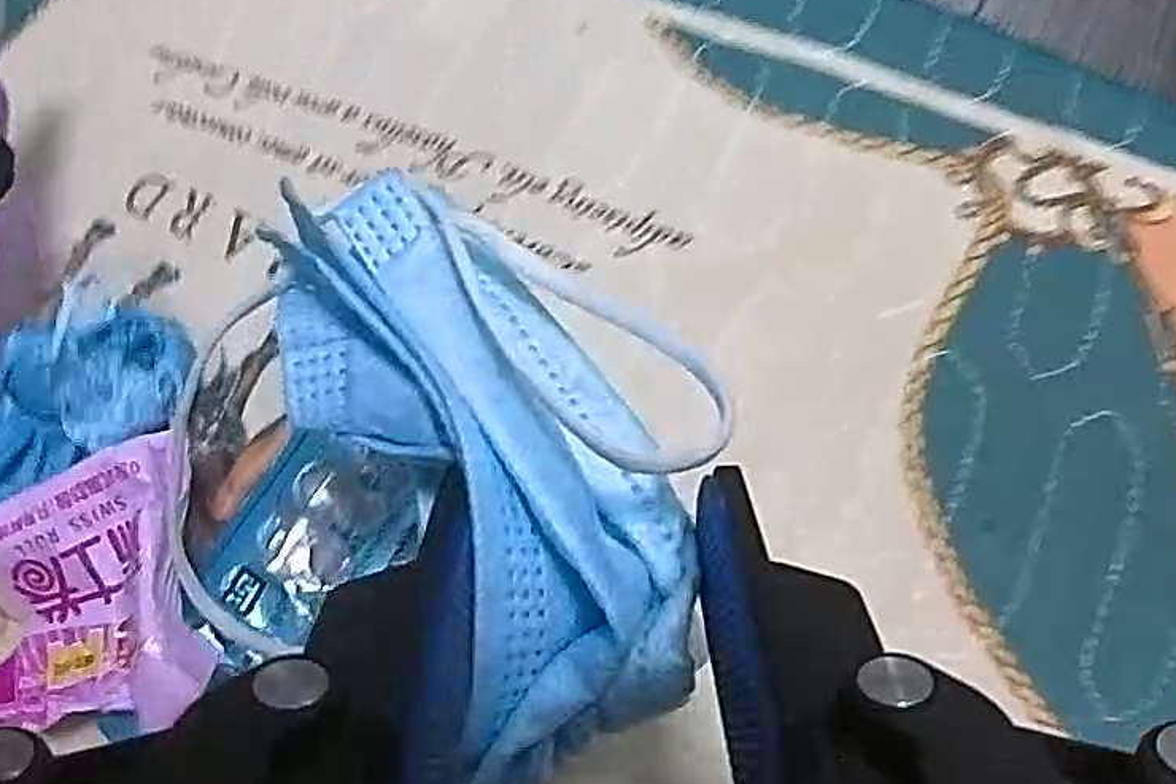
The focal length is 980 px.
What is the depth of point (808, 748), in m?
0.07
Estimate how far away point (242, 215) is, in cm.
23.4
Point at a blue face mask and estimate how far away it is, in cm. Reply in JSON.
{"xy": [415, 334], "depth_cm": 12.0}
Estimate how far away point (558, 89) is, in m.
0.25
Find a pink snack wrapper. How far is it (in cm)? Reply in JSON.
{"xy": [45, 606], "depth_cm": 16.4}
